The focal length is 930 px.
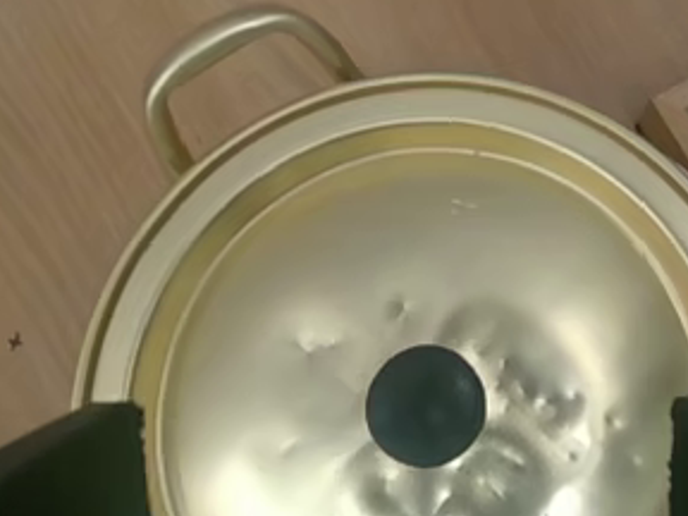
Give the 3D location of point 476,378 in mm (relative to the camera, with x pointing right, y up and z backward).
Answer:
(32, -28, -220)

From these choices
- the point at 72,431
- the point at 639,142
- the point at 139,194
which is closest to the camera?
the point at 72,431

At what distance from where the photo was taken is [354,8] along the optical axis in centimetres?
32.7

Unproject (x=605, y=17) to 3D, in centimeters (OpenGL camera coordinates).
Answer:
(9.2, 8.5, -31.4)

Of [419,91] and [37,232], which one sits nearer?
[419,91]

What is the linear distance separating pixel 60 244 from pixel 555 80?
174 millimetres

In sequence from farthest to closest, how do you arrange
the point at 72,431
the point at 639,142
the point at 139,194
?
the point at 139,194 → the point at 639,142 → the point at 72,431

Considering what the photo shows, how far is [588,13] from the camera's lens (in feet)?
1.036

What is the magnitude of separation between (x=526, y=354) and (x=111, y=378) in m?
0.101

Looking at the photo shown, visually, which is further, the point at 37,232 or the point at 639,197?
the point at 37,232

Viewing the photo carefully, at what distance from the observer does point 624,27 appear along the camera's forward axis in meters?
0.313

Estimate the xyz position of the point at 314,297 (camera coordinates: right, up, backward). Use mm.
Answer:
(-7, -10, -237)

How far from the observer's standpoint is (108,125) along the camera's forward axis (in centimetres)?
33.0

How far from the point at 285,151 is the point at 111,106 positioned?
111 mm

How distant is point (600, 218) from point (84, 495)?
157mm

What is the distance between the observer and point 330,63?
9.67 inches

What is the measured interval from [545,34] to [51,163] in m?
0.173

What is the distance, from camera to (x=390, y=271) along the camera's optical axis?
23.4 centimetres

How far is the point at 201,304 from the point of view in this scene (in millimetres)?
245

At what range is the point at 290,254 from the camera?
24.1cm

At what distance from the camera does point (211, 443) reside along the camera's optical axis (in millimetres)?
236

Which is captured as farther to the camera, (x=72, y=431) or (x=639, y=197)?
(x=639, y=197)

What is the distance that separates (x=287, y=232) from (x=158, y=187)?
9.5 centimetres
